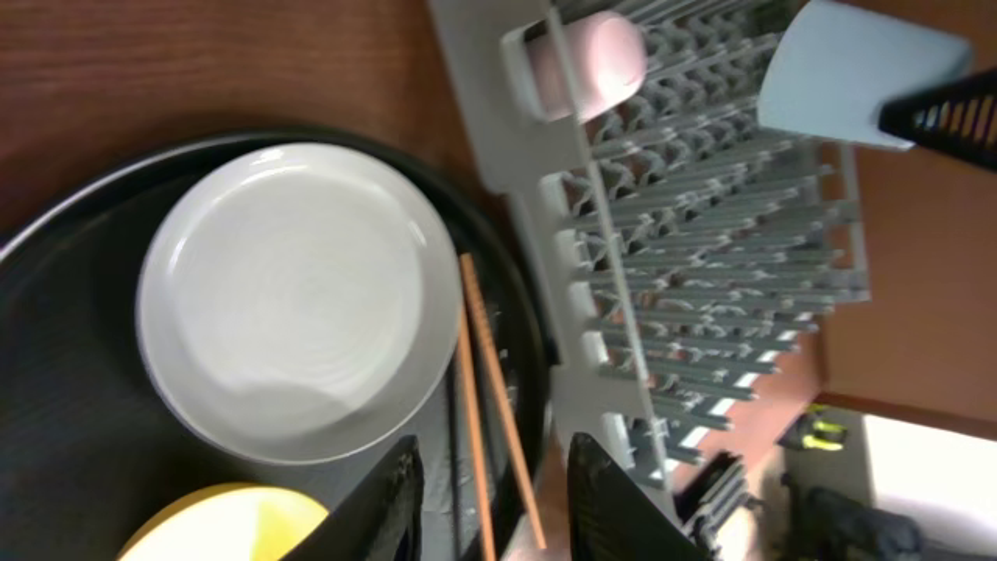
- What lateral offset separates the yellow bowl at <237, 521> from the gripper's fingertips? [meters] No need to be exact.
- left 0.15 m
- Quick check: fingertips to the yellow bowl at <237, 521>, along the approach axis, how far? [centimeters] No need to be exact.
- 12 cm
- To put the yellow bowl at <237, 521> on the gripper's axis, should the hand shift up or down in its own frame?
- down
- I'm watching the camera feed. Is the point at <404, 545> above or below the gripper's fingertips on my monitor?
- below
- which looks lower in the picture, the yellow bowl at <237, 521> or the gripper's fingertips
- the yellow bowl at <237, 521>
